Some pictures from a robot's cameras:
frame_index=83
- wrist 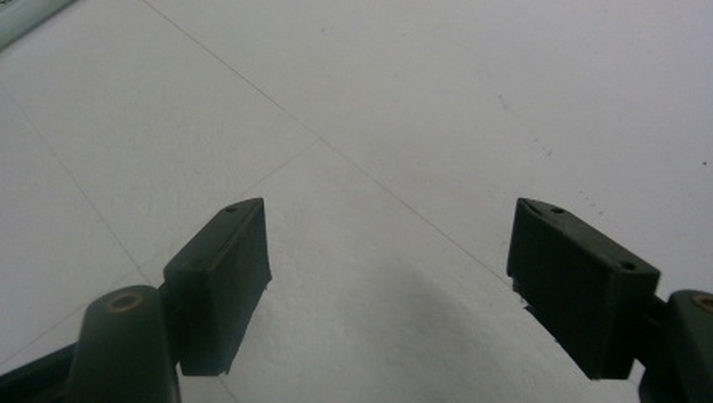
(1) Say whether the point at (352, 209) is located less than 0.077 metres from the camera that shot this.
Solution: no
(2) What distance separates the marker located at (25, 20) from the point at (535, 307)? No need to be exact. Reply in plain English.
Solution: Somewhere around 0.29 metres.
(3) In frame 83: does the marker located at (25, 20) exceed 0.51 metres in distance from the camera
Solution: no
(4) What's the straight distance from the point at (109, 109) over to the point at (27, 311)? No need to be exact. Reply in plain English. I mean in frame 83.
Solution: Straight line: 0.10 metres.
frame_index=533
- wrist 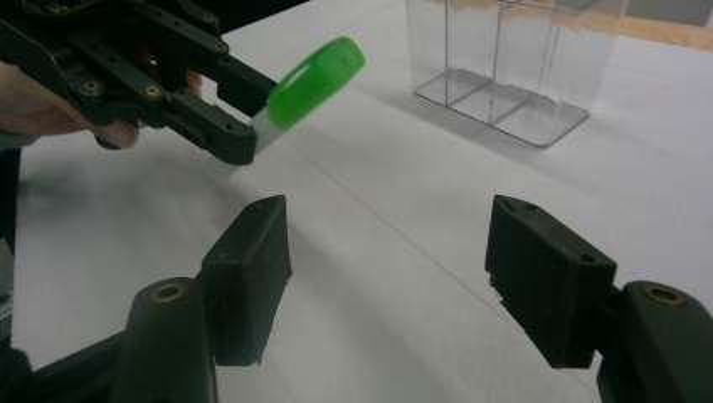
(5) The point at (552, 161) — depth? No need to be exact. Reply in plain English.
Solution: It's roughly 0.22 metres from the lens.
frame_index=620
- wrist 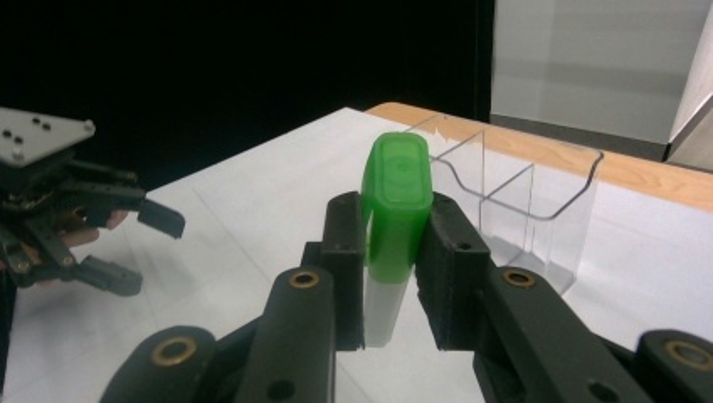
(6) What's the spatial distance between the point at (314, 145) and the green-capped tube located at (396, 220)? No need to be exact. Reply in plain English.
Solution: About 0.46 metres.
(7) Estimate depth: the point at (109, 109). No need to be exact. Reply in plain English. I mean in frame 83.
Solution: About 0.18 metres from the camera.
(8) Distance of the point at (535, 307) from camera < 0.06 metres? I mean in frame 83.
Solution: no
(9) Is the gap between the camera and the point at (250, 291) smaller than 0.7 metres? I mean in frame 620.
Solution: yes
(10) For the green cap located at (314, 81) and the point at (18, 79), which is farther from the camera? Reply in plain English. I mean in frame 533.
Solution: The point at (18, 79) lies farther out.
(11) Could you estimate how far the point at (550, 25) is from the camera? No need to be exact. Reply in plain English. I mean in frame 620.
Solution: It's roughly 1.49 metres from the lens.
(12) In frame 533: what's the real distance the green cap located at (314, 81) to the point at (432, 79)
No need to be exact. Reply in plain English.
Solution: Looks like 0.17 metres.
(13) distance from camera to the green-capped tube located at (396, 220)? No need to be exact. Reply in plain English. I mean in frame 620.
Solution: That's 0.09 metres.
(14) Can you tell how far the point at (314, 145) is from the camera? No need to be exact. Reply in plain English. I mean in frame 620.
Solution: Somewhere near 0.53 metres.
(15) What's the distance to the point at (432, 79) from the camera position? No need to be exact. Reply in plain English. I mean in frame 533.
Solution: Depth: 0.28 metres.
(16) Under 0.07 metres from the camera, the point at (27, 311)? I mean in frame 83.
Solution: no
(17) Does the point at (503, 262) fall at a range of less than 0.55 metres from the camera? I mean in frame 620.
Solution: yes
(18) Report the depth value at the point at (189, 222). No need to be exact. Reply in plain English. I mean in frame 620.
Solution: I'd say 0.42 metres.
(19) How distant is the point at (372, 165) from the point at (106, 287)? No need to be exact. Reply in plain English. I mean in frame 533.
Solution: It's about 0.18 metres.
